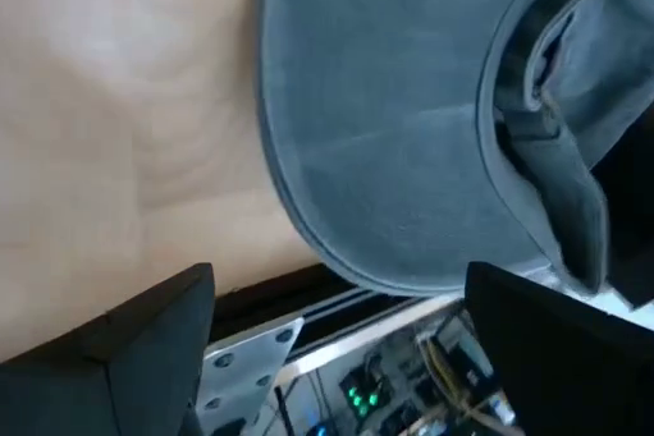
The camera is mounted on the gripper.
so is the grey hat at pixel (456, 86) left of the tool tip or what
Nope
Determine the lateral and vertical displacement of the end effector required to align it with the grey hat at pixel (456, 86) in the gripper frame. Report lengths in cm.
4.3 cm to the right and 4.6 cm up.
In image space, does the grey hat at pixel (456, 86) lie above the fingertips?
Yep.
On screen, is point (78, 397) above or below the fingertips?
Below.
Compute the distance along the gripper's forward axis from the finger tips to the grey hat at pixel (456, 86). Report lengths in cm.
4.9 cm.
